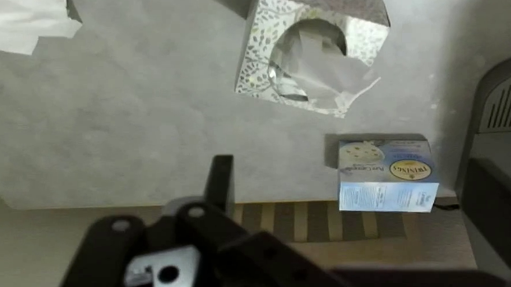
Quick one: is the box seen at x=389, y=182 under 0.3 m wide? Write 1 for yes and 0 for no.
1

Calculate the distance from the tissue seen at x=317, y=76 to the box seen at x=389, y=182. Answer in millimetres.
284 mm.

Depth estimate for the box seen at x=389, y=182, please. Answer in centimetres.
55.8 cm.

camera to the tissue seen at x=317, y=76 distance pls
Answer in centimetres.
32.7 cm.

